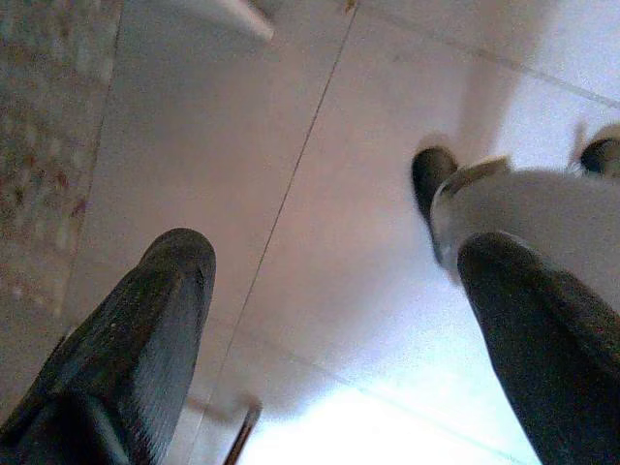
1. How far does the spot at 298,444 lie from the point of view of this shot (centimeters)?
~78.3 cm
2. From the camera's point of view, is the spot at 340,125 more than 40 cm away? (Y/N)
Y
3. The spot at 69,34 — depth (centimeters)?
~72.0 cm
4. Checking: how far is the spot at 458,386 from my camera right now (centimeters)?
~68.1 cm
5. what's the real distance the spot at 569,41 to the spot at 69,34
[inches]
~32.1 in
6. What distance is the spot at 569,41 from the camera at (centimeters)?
~53.1 cm
